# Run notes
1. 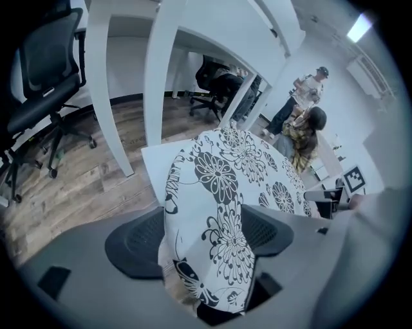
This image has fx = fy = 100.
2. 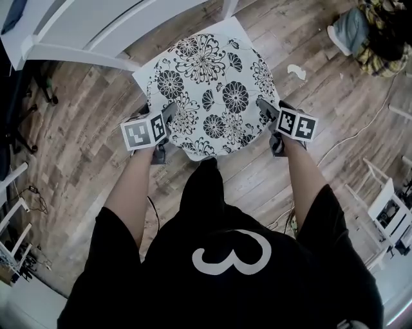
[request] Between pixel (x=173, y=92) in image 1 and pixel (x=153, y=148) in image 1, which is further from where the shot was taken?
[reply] Between pixel (x=173, y=92) in image 1 and pixel (x=153, y=148) in image 1, the one that lies farther from the camera is pixel (x=173, y=92) in image 1.
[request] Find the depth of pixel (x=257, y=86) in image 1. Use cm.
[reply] Relative to the camera, pixel (x=257, y=86) in image 1 sits at a depth of 124.3 cm.
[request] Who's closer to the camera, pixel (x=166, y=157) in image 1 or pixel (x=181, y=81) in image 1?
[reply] Between pixel (x=166, y=157) in image 1 and pixel (x=181, y=81) in image 1, the one closer to the camera is pixel (x=166, y=157) in image 1.
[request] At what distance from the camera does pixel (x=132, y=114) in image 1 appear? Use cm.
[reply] The distance between the lens and pixel (x=132, y=114) in image 1 is 74.9 cm.
